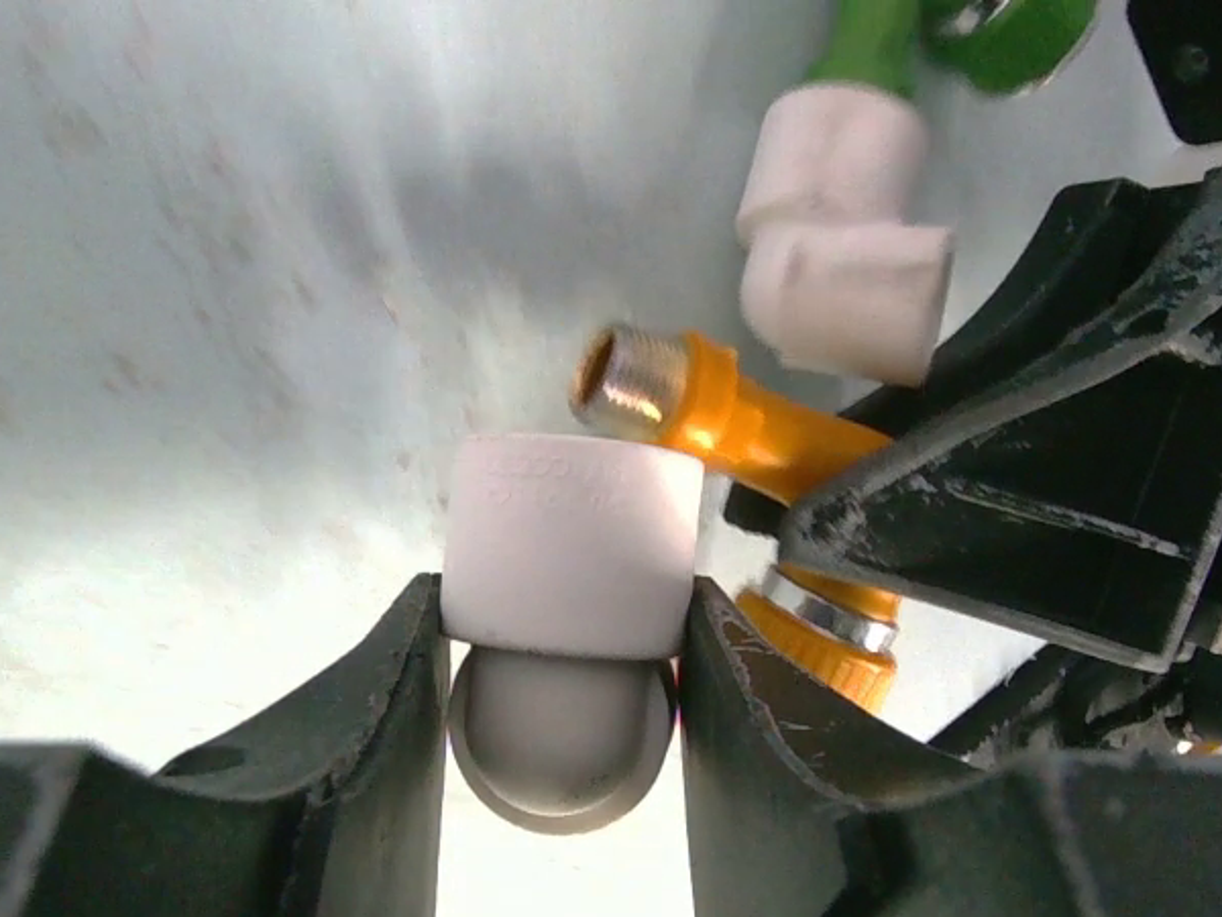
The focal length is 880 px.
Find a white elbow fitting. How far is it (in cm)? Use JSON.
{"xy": [848, 274], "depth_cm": 17.5}
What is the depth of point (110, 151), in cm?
13.6
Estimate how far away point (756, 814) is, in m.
0.076
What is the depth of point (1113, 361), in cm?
16.4
